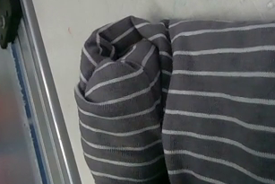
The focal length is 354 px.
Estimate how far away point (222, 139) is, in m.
0.10
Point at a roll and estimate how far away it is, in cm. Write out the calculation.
Position in the image: (122, 116)
Endpoints: (82, 144), (163, 147)
Span in the image = sqrt((163 - 82)^2 + (147 - 144)^2) = 81 px
Physical span: about 2.8 cm
Depth = focal length * physical span / span in the image = 354 * 2.8 / 81 = 12.2 cm
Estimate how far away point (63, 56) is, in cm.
25.6
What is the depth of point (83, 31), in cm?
21.7
